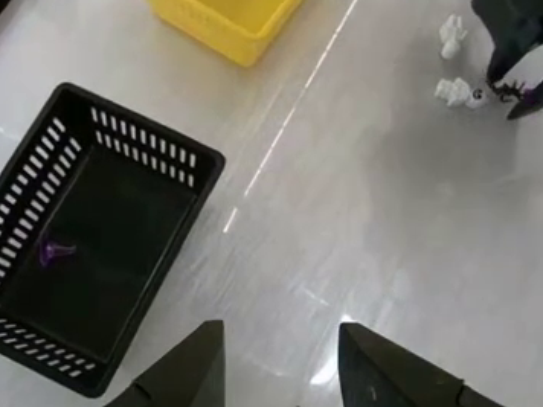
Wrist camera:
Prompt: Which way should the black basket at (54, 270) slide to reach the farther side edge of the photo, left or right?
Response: right

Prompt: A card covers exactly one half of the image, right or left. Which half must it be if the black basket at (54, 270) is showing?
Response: right

